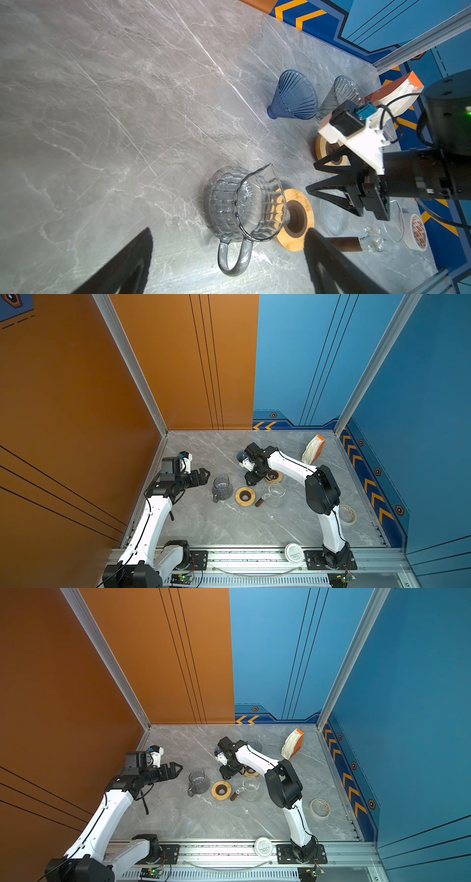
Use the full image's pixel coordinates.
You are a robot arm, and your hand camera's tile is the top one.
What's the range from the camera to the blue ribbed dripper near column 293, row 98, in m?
approx. 0.352 metres
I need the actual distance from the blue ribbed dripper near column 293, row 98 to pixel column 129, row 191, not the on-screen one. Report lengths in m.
approx. 0.338 metres
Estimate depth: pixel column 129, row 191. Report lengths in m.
approx. 0.228 metres
